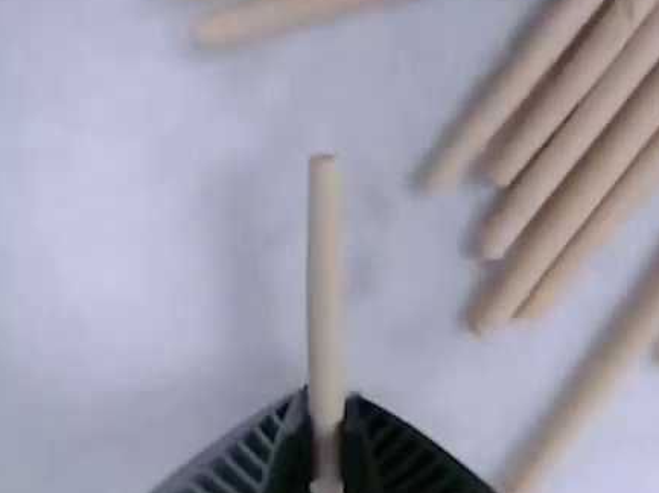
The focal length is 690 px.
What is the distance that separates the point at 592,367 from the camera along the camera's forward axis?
130mm

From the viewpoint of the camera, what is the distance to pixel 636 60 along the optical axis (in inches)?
4.33

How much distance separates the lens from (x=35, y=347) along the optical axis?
131 mm

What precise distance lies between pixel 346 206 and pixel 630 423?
2.78 inches

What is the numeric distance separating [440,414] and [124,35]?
0.285ft

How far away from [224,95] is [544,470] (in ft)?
0.307

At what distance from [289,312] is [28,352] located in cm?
5.0

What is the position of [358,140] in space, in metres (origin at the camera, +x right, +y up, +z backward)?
(0.005, 0.018, -0.117)

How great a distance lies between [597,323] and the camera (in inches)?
5.03

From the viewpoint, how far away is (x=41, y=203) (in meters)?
0.117

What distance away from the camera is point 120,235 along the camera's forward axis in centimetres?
12.0

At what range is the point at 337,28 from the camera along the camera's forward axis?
0.111m

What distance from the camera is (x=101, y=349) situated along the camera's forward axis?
0.421 feet

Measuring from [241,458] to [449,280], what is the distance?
0.158 ft

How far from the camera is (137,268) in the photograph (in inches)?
4.80

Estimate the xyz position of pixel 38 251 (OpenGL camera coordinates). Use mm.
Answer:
(-50, -1, -121)

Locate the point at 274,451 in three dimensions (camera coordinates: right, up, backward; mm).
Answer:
(-9, -33, -110)

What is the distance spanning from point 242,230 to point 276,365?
0.088 feet
